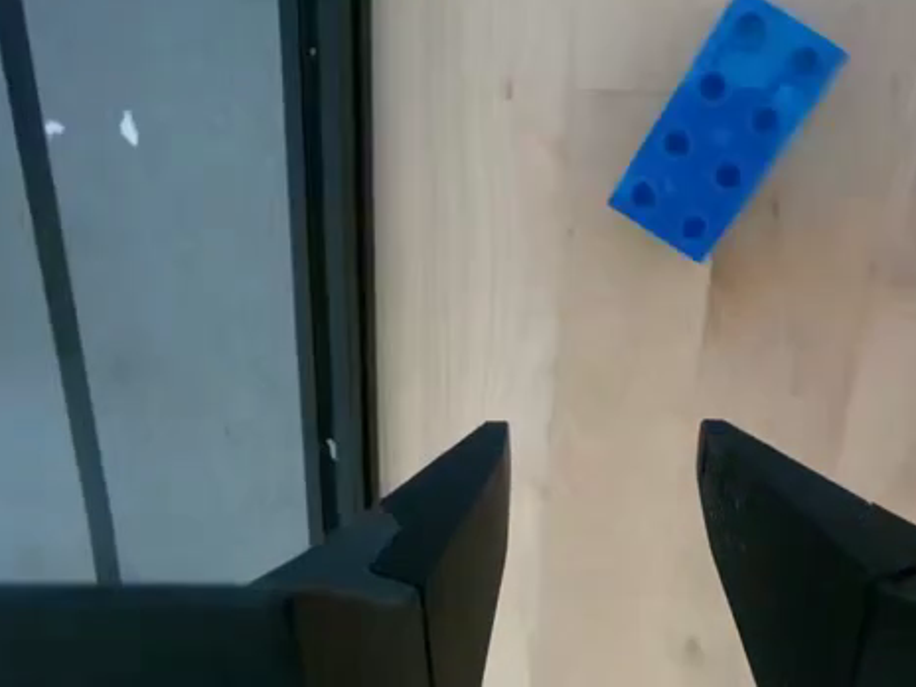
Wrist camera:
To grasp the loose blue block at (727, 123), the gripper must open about 31 millimeters.
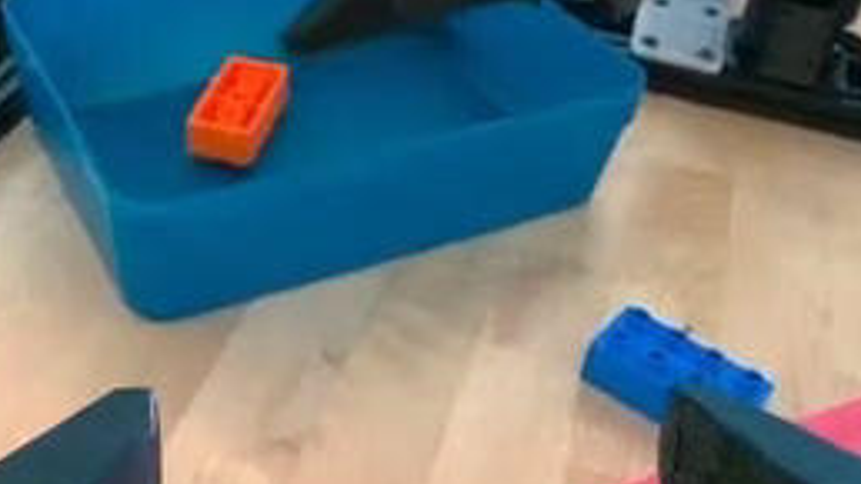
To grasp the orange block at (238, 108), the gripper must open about 41 millimeters.
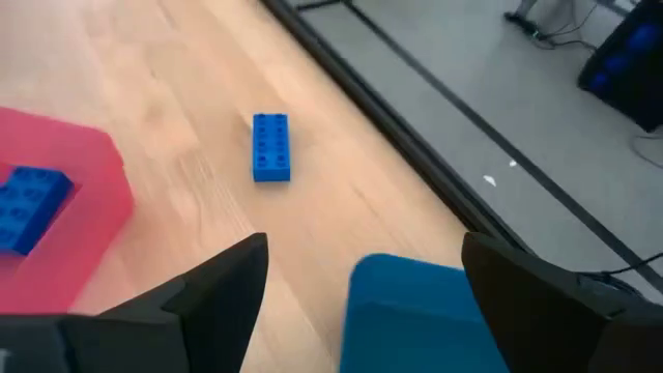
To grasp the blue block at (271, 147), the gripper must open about 31 millimeters.
